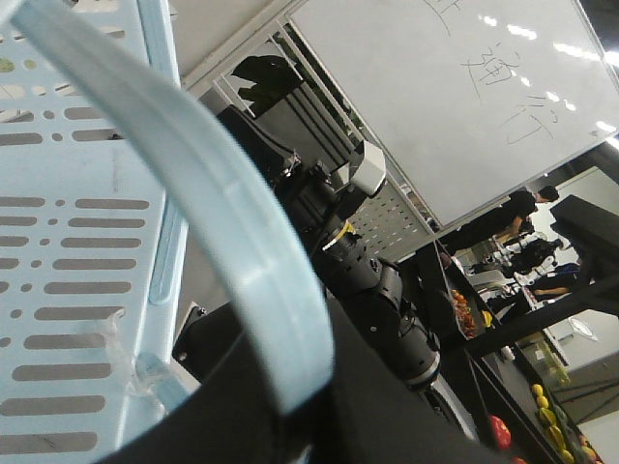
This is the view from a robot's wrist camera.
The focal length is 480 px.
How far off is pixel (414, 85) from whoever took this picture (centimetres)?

about 182.8 cm

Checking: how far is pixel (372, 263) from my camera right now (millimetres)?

about 444 mm

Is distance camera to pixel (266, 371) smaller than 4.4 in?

yes

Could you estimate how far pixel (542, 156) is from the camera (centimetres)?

about 189.9 cm

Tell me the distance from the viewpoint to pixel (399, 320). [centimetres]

about 43.8 cm

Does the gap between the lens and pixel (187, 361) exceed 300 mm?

yes

